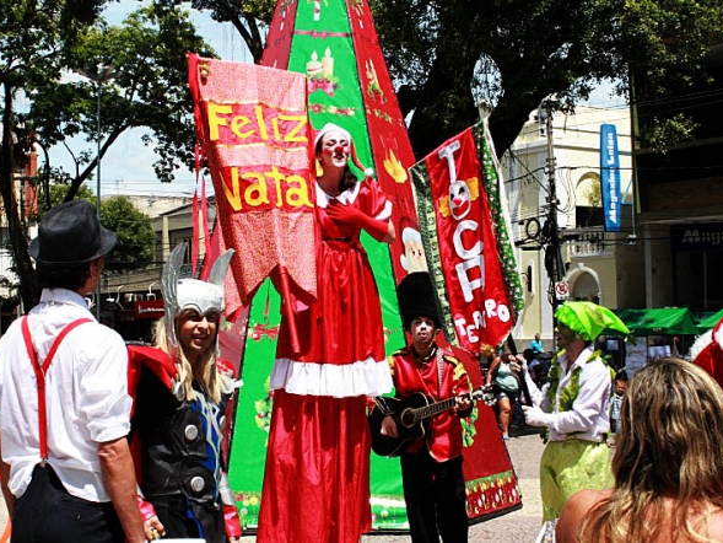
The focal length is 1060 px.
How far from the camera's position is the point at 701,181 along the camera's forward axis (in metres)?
24.5

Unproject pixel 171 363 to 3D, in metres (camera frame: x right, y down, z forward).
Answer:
(-0.67, 0.32, 3.74)

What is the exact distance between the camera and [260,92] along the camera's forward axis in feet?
17.7

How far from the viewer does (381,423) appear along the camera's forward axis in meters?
5.71

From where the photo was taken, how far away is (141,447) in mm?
3661

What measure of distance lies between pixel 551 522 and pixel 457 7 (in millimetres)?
9745

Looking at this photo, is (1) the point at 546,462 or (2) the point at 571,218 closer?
(1) the point at 546,462

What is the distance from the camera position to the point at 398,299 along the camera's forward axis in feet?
22.4

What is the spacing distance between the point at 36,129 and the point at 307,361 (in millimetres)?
16644

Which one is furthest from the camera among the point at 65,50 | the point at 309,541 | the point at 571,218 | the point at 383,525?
the point at 571,218

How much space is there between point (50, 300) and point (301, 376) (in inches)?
93.5

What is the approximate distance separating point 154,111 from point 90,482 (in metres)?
17.4

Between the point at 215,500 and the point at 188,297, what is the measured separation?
29.5 inches

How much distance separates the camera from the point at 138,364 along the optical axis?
3624mm

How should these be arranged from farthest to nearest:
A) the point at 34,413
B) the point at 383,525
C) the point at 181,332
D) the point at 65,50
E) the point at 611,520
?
the point at 65,50, the point at 383,525, the point at 181,332, the point at 34,413, the point at 611,520

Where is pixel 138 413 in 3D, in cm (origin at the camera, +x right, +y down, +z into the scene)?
(-77, 49, 366)

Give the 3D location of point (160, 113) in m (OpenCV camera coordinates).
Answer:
(-3.74, -2.93, 19.63)

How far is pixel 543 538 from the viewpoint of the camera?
19.0 ft

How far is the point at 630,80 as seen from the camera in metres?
17.8

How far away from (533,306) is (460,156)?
108 feet

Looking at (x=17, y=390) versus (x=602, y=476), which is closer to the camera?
(x=17, y=390)

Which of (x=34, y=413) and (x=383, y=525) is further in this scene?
(x=383, y=525)

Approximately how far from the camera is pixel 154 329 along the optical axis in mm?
3995
